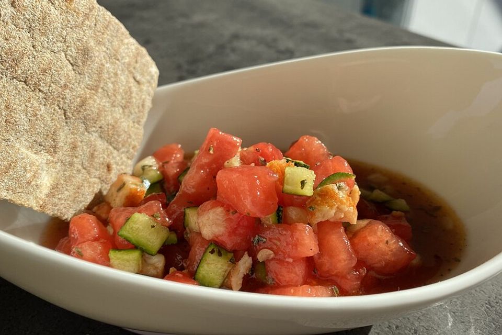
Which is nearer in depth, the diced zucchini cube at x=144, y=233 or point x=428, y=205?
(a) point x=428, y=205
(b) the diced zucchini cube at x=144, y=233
(b)
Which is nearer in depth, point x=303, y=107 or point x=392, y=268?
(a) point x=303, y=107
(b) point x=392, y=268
(b)
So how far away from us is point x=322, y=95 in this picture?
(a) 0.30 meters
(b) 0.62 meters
(a)
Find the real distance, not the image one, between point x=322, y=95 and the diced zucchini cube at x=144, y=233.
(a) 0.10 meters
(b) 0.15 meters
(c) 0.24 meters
(a)
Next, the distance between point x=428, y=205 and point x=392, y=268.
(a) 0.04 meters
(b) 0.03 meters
(a)
